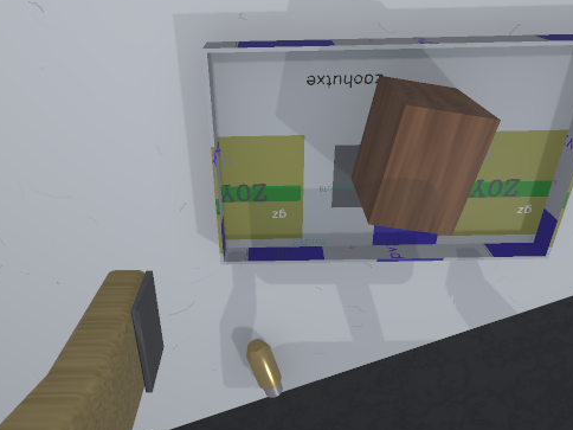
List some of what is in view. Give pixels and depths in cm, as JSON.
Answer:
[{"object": "block", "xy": [420, 155], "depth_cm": 21.0}, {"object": "plug", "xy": [264, 367], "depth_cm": 32.9}, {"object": "tray", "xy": [320, 123], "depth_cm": 25.6}]

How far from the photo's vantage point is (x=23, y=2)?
0.726ft

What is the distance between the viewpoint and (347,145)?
0.263 meters

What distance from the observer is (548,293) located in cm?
32.7

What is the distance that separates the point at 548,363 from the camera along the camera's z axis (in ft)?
4.885

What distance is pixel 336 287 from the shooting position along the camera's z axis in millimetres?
318

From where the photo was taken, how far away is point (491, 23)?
0.237 m

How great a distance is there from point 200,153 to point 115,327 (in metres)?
0.187

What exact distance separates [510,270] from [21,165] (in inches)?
12.47

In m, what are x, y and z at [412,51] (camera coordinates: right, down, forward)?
(0.064, -0.084, 0.239)

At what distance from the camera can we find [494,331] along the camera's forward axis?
55.59 inches

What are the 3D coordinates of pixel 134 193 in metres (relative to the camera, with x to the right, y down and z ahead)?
(-0.093, -0.013, 0.276)

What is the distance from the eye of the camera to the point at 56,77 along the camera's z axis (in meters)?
0.240

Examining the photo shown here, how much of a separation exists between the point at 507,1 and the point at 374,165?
0.104 m
